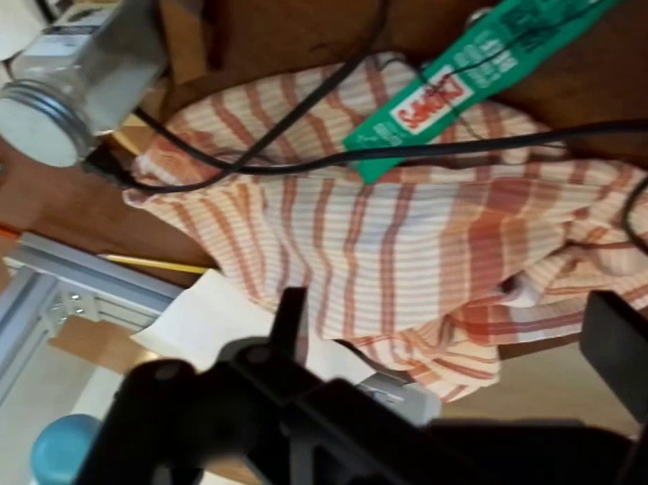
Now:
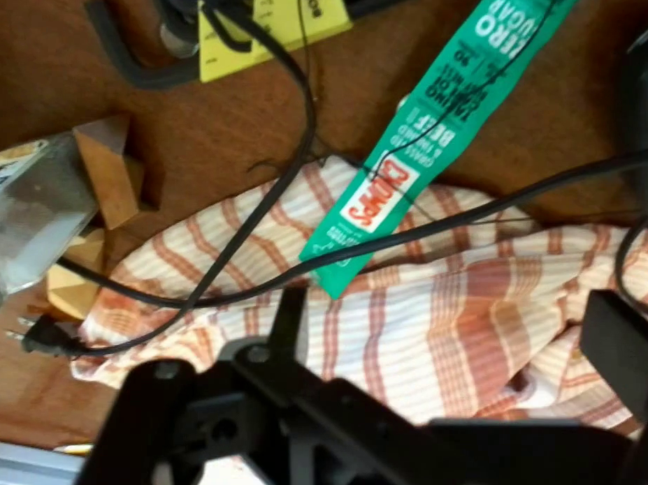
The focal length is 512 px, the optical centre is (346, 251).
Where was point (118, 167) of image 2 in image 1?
[193, 27]
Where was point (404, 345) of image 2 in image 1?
[419, 238]
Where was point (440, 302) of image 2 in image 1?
[459, 208]
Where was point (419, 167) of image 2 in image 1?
[475, 86]
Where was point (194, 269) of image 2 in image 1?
[246, 131]
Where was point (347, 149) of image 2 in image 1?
[410, 49]
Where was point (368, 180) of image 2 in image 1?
[423, 89]
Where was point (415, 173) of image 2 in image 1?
[469, 91]
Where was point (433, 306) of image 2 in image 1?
[453, 210]
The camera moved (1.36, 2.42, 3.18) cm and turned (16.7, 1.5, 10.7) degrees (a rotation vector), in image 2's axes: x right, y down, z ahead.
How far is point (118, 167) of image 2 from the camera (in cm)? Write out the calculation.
Match in image 1: (193, 27)
Lens distortion: small
With the camera's turn undone = (193, 27) rotated by (-16.7, -1.5, -10.7) degrees = (166, 217)
Parallax in y = 217 - 167 = 50 px
Pixels from centre = 217 - 251 = -34 px
Depth = (focal length · move down - pixels from centre · move ahead) / parallax = (512 · 2.42 - (-34) · 3.18) / 50 = (1239.04 - (-108.12)) / 50 = 1347.16 / 50 = 26.9 cm
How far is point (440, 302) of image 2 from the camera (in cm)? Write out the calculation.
Match in image 1: (459, 208)
Lens distortion: small
With the camera's turn undone = (459, 208) rotated by (-16.7, -1.5, -10.7) degrees = (450, 338)
Parallax in y = 338 - 302 = 36 px
Pixels from centre = 338 - 251 = 87 px
Depth = (focal length · move down - pixels from centre · move ahead) / parallax = (512 · 2.42 - 87 · 3.18) / 36 = (1239.04 - 276.66) / 36 = 962.38 / 36 = 26.7 cm
